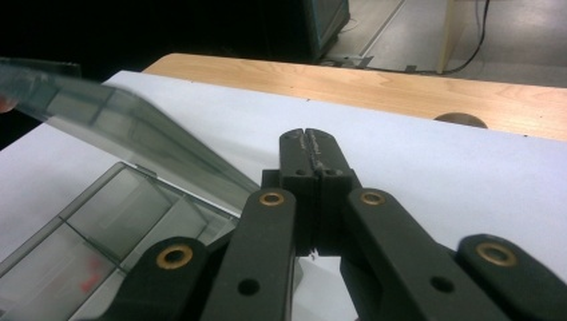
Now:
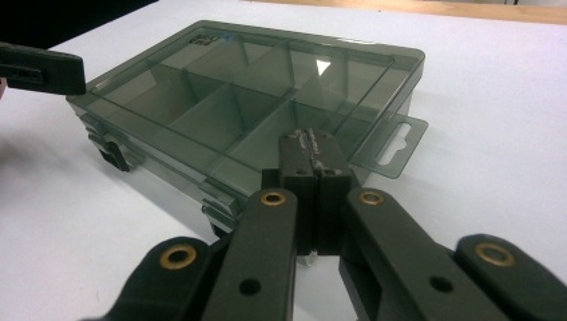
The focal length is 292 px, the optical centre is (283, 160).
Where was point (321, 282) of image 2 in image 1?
out of view
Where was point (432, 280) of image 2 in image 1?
on the gripper
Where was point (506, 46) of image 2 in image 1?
[418, 158]
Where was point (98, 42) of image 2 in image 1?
[45, 141]
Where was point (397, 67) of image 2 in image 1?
hidden
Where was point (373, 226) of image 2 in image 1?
on the gripper
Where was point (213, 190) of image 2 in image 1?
out of view
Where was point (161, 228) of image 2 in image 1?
out of view
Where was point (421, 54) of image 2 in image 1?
hidden
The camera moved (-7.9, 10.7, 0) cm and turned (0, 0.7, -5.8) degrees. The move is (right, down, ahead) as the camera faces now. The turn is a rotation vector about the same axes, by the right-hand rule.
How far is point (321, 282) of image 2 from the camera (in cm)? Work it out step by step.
Same point in image 1: out of view, so can't triangulate
Depth by eye ≈ 13.0 cm
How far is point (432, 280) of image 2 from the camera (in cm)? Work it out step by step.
Same point in image 1: it moves with the camera, so can't triangulate
Depth by eye ≈ 5.1 cm
